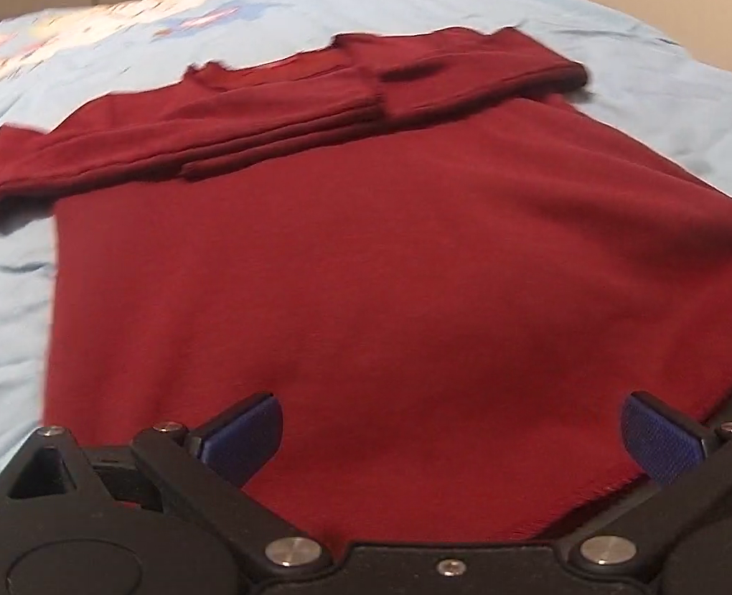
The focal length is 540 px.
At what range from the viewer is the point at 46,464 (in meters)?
0.085

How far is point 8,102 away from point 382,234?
0.693 meters

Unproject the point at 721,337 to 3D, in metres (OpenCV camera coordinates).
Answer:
(0.157, 0.020, 0.202)

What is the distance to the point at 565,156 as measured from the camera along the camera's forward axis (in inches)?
11.62

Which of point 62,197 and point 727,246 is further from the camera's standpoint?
point 62,197

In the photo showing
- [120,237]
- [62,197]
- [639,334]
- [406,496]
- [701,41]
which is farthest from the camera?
[701,41]

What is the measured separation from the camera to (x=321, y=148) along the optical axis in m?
0.350

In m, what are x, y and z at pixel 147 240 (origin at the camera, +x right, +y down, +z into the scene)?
(-0.121, -0.029, 0.278)

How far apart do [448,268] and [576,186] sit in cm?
9.2

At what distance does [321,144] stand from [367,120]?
0.037 m

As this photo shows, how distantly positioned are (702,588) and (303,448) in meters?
0.153

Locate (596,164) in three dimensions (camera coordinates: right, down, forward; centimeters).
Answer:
(13.2, -7.8, 28.5)

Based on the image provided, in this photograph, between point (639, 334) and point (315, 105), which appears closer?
point (639, 334)

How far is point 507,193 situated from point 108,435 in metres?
0.226

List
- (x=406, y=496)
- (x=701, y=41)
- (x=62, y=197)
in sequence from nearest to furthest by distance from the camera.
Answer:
1. (x=406, y=496)
2. (x=62, y=197)
3. (x=701, y=41)

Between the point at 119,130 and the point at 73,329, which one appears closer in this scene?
the point at 73,329

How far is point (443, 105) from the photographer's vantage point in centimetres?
36.6

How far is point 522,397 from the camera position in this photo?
0.200 meters

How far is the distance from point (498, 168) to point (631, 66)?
1.157ft

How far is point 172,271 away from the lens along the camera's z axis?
25.4 cm

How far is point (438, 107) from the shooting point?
1.197ft

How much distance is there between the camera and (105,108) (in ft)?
1.543

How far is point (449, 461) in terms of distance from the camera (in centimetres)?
18.4
